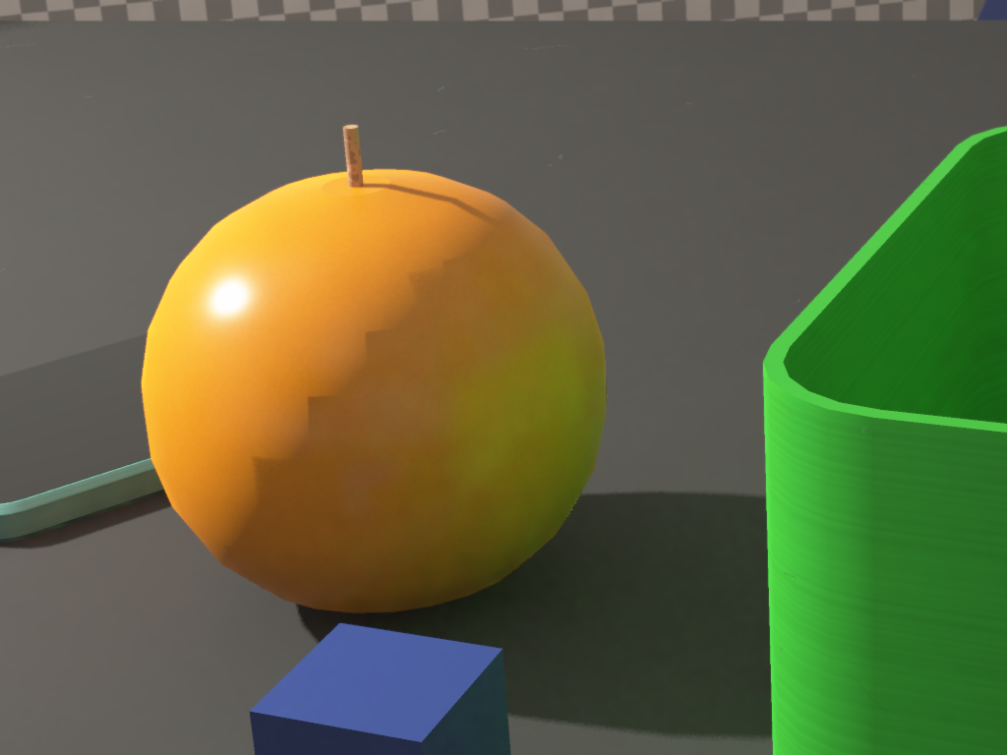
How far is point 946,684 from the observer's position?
0.28 meters

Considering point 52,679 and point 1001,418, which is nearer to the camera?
point 52,679

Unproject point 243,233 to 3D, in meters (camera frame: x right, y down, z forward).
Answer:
(-0.043, -0.024, 0.359)

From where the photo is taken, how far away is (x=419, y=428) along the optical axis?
1.115ft

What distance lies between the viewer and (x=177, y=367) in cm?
35.3

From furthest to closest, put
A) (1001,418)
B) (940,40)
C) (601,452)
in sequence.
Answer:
(940,40)
(601,452)
(1001,418)

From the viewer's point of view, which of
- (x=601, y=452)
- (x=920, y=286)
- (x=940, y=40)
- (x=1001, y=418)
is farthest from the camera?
(x=940, y=40)

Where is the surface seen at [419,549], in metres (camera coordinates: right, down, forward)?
(-0.014, 0.028, 0.349)

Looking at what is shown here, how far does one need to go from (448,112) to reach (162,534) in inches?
12.19

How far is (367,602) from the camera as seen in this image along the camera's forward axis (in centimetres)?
36.1

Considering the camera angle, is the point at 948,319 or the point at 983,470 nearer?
the point at 983,470

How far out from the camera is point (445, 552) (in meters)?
0.35

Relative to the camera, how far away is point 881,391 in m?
0.34

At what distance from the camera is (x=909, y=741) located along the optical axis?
0.29 metres

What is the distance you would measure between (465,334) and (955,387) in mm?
99

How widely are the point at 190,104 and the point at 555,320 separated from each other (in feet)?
1.33

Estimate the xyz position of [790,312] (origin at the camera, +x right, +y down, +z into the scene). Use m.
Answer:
(0.067, -0.015, 0.507)

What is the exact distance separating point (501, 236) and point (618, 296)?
0.17m

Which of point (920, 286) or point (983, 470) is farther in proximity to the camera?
point (920, 286)

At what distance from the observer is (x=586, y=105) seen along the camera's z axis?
696 mm

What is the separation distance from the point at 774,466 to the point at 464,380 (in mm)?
68

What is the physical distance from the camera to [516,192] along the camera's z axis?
61.3 cm
